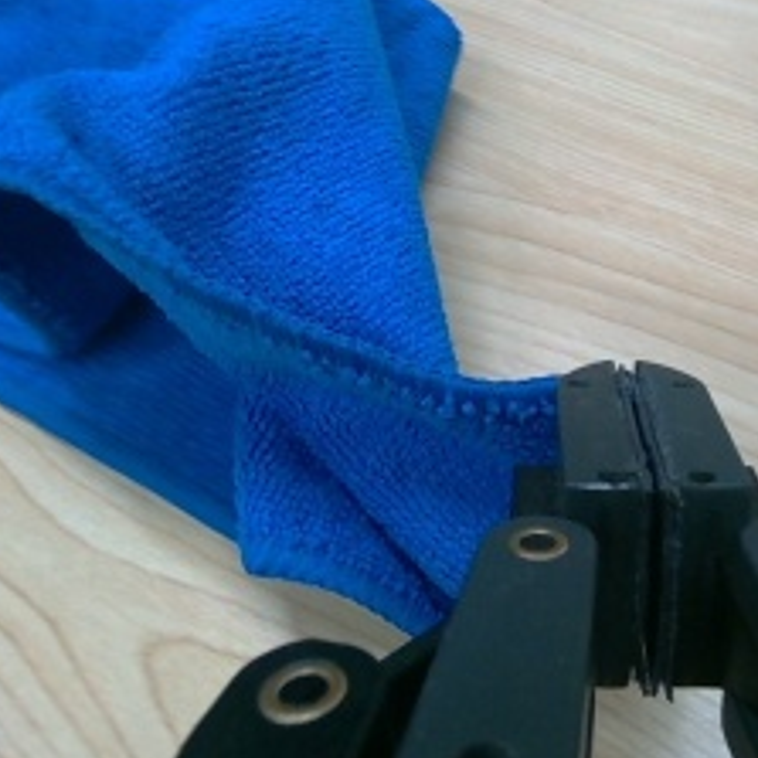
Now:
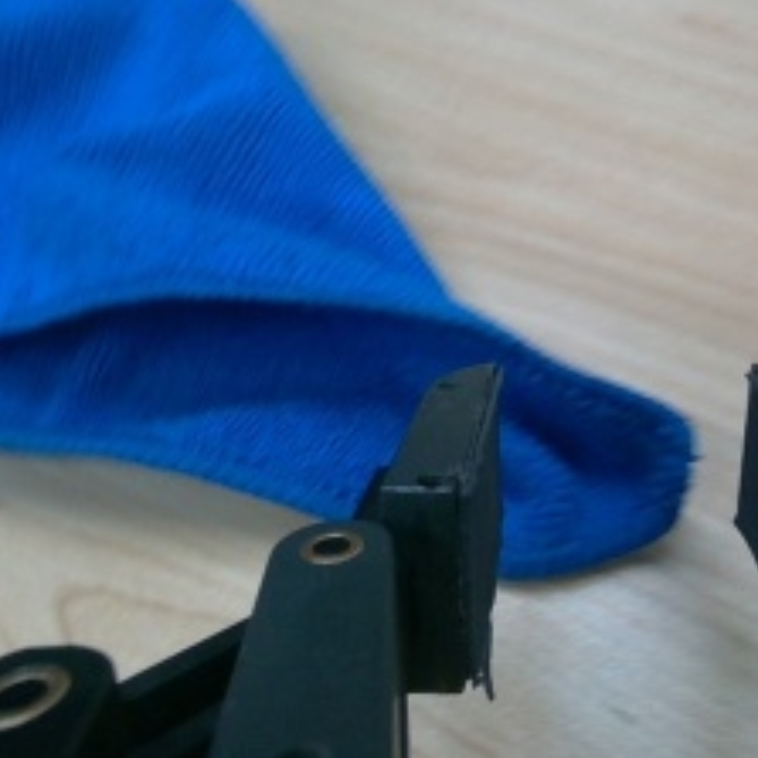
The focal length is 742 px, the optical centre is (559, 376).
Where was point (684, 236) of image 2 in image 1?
out of view
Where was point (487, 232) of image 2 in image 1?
[575, 274]
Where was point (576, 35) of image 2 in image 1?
[656, 72]
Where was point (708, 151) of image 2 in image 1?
out of view
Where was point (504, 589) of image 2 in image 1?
hidden
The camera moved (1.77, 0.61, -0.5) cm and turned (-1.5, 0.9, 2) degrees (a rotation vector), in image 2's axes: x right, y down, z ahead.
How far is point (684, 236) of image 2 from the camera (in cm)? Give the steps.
In image 1: out of view, so can't triangulate
Estimated depth ~ 17.7 cm
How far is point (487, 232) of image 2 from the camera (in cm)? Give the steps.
In image 1: (575, 274)
Lens distortion: small
Without the rotation = (575, 274) rotated by (1.5, -0.9, -2) degrees = (559, 254)
Disparity in x = 559 - 487 = 72 px
Pixels from centre = 559 - 559 = 0 px
Depth = (focal length * move right - pixels from centre * move ahead) / disparity = (742 * 1.77 - 0 * (-0.5)) / 72 = (1313.34 - 0) / 72 = 1313.34 / 72 = 18.2 cm
